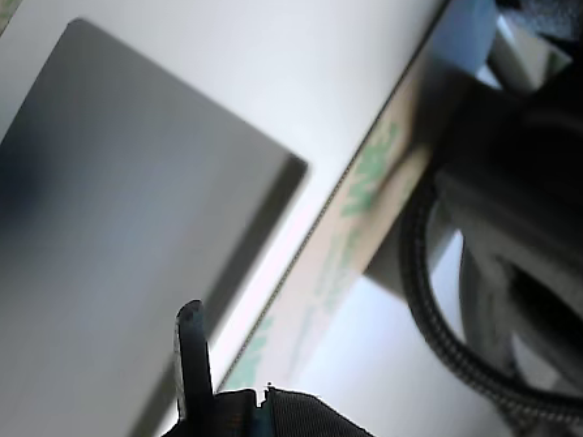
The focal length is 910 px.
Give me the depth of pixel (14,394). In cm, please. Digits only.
14.5
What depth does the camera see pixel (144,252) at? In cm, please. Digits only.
15.6
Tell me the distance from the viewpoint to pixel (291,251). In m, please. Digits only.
0.195
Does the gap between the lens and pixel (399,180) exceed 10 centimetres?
yes
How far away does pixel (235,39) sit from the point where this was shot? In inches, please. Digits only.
5.8
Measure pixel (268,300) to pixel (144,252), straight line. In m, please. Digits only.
0.047
